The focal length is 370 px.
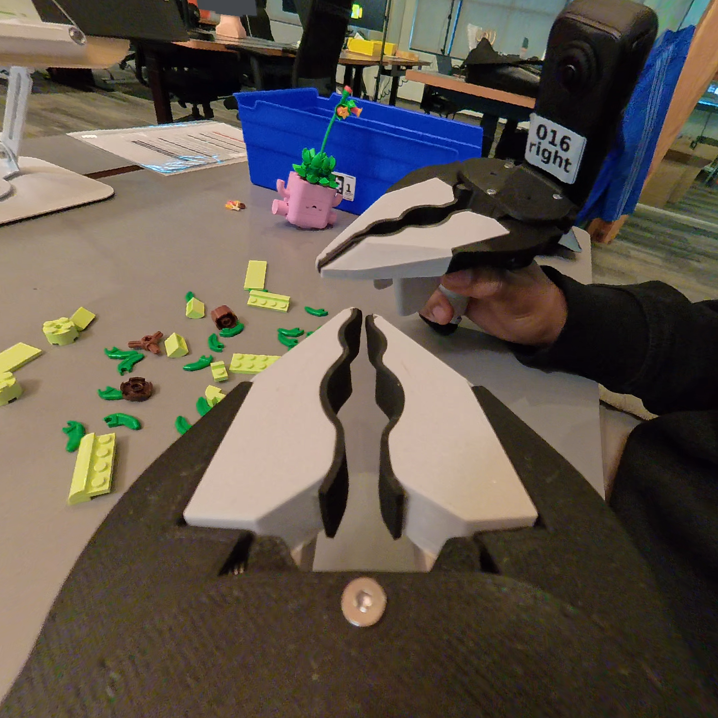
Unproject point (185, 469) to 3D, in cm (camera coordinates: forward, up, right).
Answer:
(7.5, -2.2, -3.4)

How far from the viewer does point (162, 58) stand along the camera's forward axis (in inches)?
80.25

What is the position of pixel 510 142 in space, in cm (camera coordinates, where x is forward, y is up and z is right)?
(191.0, 115.0, 81.7)

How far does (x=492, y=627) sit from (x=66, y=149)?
0.694 metres

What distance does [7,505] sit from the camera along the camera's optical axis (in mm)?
169

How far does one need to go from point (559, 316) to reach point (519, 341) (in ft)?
0.113

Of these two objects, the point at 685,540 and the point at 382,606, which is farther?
the point at 685,540

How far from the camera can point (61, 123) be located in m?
2.765

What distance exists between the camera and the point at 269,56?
1.988m

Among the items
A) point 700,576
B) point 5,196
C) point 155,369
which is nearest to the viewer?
point 700,576

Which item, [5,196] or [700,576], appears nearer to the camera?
[700,576]

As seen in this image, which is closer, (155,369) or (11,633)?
(11,633)

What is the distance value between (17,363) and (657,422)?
0.416m

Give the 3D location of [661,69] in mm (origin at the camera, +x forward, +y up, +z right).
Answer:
(1441, 1185, 1244)

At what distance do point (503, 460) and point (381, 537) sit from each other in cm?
12.4

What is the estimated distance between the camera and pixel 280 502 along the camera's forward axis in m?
0.068

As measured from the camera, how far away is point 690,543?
185 millimetres

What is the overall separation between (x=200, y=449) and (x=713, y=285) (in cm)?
314.8

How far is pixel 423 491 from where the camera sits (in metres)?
0.069

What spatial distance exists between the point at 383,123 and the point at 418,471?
64.2 cm

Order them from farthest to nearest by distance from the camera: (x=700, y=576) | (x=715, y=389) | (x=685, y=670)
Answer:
1. (x=715, y=389)
2. (x=700, y=576)
3. (x=685, y=670)

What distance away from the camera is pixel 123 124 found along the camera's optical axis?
2.949 meters

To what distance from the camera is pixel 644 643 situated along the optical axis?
0.162 feet
